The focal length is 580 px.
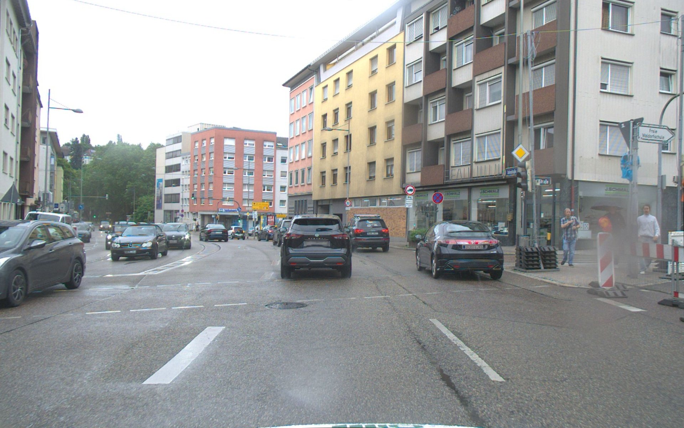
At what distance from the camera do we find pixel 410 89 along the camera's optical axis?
41.1 metres

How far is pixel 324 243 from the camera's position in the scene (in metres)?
13.9

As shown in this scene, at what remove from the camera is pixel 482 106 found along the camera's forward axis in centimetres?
3306

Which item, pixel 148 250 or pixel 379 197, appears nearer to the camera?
pixel 148 250

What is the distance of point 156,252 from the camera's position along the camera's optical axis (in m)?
23.4

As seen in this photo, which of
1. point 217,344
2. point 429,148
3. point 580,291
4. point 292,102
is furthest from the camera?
point 292,102

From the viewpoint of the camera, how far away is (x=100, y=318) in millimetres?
8947

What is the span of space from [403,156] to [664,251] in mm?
31649

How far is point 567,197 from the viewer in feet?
89.6

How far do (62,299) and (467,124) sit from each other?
1064 inches

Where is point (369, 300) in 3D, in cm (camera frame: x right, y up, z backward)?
(41, -159, -1072)

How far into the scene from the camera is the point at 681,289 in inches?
394

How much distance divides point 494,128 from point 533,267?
1684 cm

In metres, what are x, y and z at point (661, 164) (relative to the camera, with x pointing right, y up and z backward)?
(13.75, 1.92, -25.22)

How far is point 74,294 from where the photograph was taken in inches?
463

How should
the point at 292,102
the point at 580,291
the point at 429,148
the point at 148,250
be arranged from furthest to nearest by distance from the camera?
the point at 292,102 > the point at 429,148 > the point at 148,250 > the point at 580,291

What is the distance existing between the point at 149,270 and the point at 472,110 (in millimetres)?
22311

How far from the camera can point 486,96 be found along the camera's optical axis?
107 ft

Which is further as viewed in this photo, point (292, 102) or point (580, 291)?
point (292, 102)

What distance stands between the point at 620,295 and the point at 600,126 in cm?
1936

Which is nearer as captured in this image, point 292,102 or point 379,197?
point 379,197

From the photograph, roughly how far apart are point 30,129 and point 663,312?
5506cm

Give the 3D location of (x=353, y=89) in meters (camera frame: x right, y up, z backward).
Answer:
(0.56, 10.23, -51.17)
